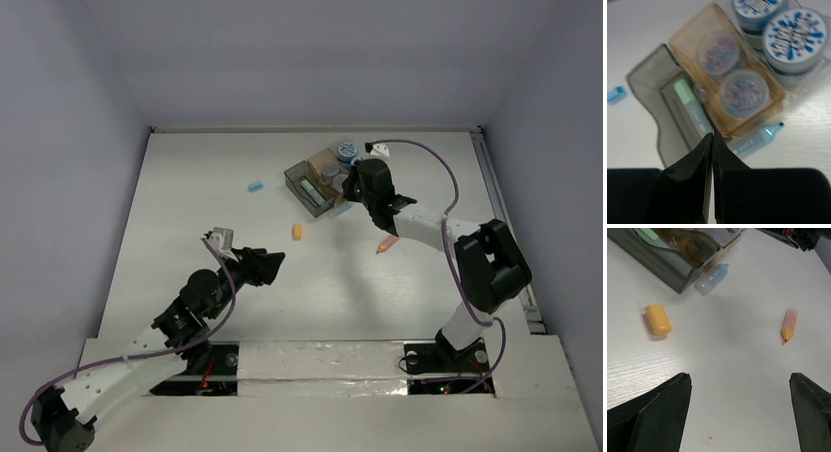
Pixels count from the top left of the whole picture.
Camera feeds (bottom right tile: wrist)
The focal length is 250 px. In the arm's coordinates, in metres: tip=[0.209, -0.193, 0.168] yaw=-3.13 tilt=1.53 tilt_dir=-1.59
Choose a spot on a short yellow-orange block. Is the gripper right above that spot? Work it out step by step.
Short yellow-orange block: pixel (657, 319)
Spot straight below the gripper: (657, 444)
Error right in the image ≈ -0.036 m
Error up in the image ≈ 0.145 m
Image right, in the arm's axes = (cos(yaw), sin(yaw)) = (cos(-3.13), sin(-3.13)) = (-1.000, -0.012)
Image up, in the arm's axes = (-sin(yaw), cos(yaw)) = (0.012, -1.000)
Move = error right × image right + error up × image up = -0.036 × (-1.000, -0.012) + 0.145 × (0.012, -1.000) = (0.038, -0.145) m
New position = tip + move = (0.209, -0.193) + (0.038, -0.145) = (0.247, -0.338) m
Distance to move = √(0.038² + (-0.145)²) = 0.150 m
Lined up (within 0.02 m)? 0.150 ≥ 0.02, so no
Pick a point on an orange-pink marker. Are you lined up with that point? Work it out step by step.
Orange-pink marker: pixel (788, 324)
Spot straight below the gripper: (657, 444)
Error right in the image ≈ 0.198 m
Error up in the image ≈ 0.254 m
Image right, in the arm's axes = (cos(yaw), sin(yaw)) = (cos(-3.13), sin(-3.13)) = (-1.000, -0.012)
Image up, in the arm's axes = (-sin(yaw), cos(yaw)) = (0.012, -1.000)
Move = error right × image right + error up × image up = 0.198 × (-1.000, -0.012) + 0.254 × (0.012, -1.000) = (-0.195, -0.256) m
New position = tip + move = (0.209, -0.193) + (-0.195, -0.256) = (0.014, -0.449) m
Distance to move = √((-0.195)² + (-0.256)²) = 0.322 m
Lined up (within 0.02 m)? 0.322 ≥ 0.02, so no
